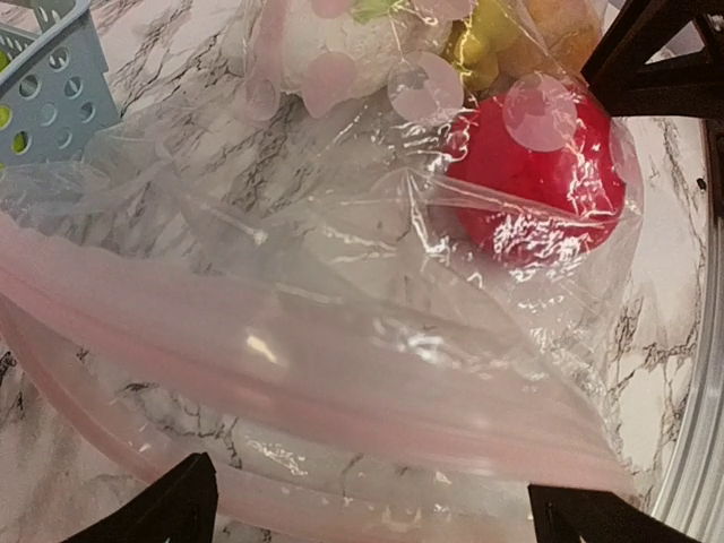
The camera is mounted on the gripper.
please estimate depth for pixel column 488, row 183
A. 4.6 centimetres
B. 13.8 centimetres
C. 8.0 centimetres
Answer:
B
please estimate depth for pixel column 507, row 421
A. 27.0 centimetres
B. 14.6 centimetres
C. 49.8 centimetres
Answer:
B
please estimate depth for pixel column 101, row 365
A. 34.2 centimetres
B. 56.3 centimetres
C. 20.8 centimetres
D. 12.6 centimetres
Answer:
D
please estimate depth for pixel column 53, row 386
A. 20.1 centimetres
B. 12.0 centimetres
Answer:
B
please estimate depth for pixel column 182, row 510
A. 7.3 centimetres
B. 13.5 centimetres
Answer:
A
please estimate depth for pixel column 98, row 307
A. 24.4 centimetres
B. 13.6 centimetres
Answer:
B
